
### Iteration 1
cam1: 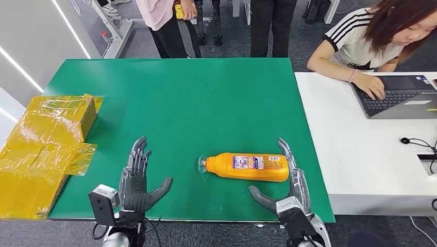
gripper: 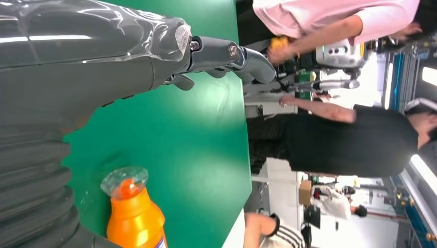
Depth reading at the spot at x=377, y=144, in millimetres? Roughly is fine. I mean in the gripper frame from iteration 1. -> 1226 millimetres
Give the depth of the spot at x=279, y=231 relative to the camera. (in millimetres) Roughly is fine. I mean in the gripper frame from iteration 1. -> 1094 millimetres

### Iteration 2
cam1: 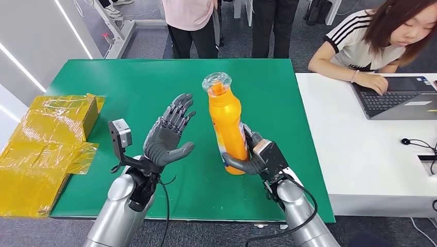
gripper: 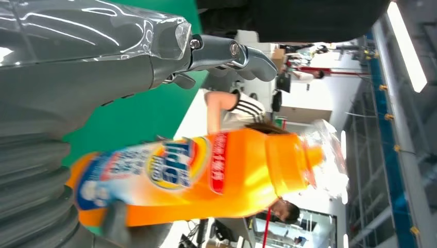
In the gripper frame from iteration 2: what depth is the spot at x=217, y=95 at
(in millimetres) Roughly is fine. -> 1084 millimetres
